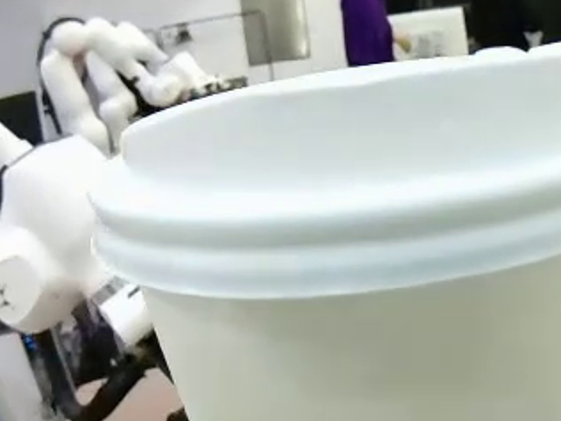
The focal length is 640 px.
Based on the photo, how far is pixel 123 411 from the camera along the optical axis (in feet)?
2.776

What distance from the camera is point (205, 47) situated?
6181 mm

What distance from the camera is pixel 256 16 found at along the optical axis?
6.134 meters

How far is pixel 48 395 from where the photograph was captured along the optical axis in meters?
2.287

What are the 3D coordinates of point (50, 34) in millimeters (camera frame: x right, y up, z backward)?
(-798, 598, -2075)

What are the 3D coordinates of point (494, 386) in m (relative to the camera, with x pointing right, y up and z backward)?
(0.023, -0.019, -0.066)

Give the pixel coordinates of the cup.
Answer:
(402,340)

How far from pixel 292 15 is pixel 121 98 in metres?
4.114

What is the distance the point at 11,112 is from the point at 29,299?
2588 mm

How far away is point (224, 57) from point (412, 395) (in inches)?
250.35

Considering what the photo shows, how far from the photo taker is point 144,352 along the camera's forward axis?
0.511 meters

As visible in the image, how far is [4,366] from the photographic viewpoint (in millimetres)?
2181

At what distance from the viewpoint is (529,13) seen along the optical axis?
4.031m

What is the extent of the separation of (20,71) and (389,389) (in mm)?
6740

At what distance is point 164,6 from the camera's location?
19.908 feet
